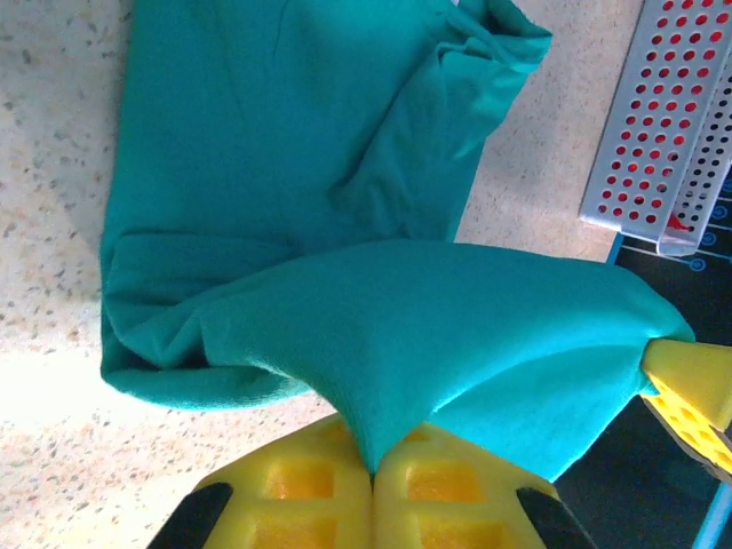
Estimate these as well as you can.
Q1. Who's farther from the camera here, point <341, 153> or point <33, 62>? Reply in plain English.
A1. Of point <341, 153> and point <33, 62>, the more distant from the viewpoint is point <341, 153>.

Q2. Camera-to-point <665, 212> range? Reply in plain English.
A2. From the viewpoint of this photo, point <665, 212> is 411 millimeters away.

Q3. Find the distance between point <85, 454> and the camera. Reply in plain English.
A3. Relative to the camera, point <85, 454> sits at a depth of 177 millimeters.

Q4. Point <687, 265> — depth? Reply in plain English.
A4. Point <687, 265> sits 598 millimeters from the camera.

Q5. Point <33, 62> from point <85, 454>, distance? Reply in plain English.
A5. The straight-line distance between point <33, 62> and point <85, 454> is 144 millimeters.

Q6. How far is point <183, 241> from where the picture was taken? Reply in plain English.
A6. The camera is separated from point <183, 241> by 173 millimeters.

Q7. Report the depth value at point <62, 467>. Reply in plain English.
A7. Seen from the camera, point <62, 467> lies at a depth of 172 millimeters.

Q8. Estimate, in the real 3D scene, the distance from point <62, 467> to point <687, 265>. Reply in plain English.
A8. Straight-line distance, point <62, 467> to point <687, 265>: 706 millimeters.

